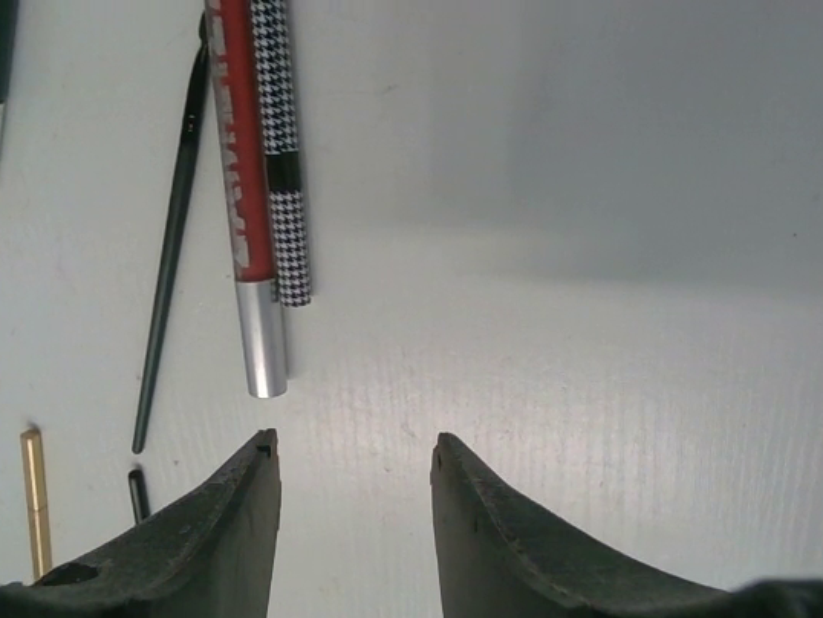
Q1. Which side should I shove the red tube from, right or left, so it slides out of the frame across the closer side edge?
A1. Right.

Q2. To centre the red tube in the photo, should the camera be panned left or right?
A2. Left.

